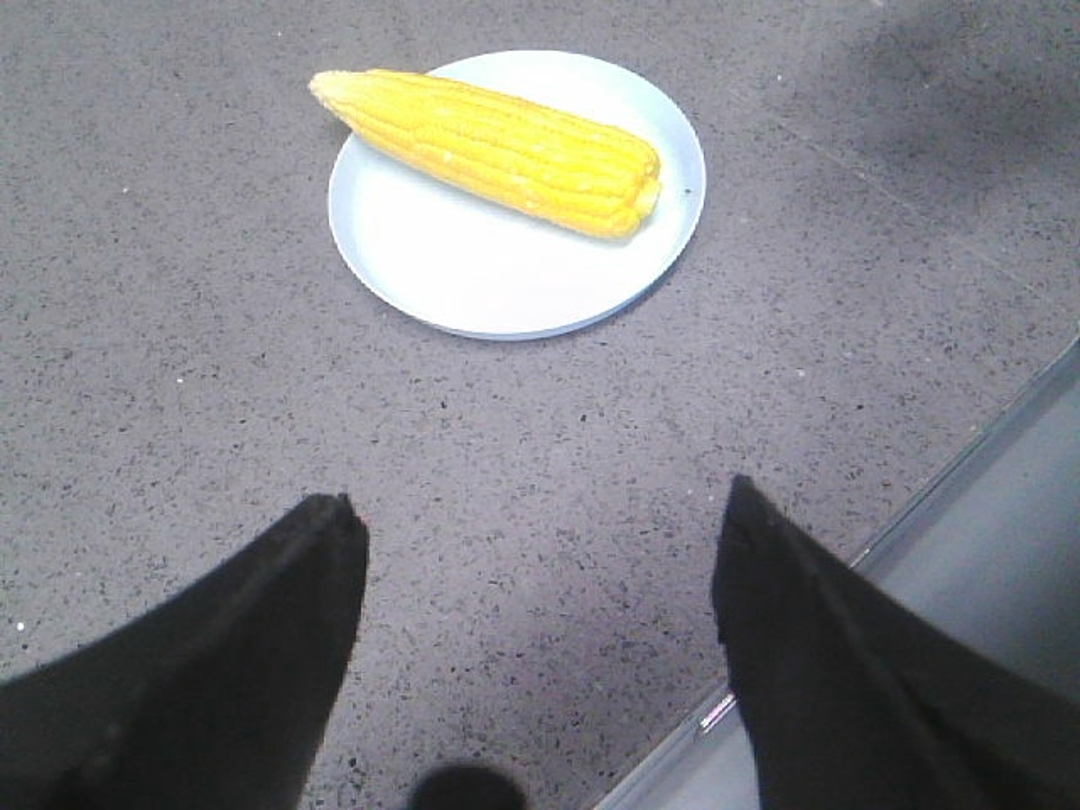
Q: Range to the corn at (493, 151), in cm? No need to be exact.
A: Depth: 38 cm.
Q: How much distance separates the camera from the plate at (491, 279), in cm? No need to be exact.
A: The camera is 39 cm from the plate at (491, 279).
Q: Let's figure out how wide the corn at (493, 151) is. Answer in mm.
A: About 46 mm.
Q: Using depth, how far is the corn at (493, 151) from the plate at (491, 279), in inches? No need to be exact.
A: Best guess: 2 in.
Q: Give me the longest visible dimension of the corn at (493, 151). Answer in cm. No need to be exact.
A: 18 cm.
